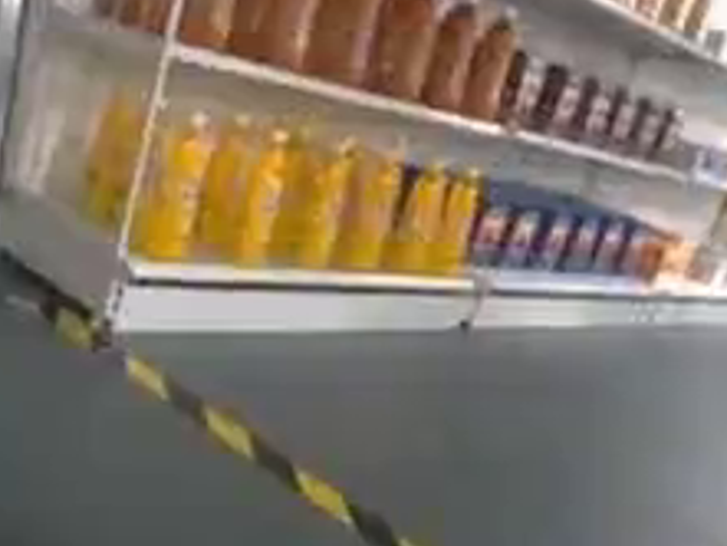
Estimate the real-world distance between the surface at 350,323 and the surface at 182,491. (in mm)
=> 988 mm
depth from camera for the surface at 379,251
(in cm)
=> 218.6 cm
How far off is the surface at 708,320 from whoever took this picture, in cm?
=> 364.8 cm
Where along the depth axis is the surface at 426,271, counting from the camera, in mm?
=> 2315 mm
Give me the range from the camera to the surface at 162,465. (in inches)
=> 49.4 in
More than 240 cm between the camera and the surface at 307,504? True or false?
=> false
